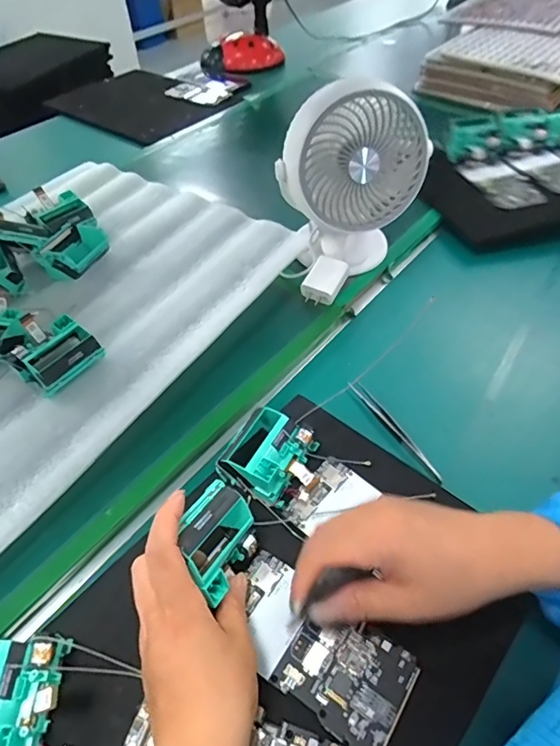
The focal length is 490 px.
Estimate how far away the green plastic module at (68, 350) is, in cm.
46.5
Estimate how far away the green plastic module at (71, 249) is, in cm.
57.6
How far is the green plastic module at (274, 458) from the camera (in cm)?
40.3
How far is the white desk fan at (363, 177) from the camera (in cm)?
51.5
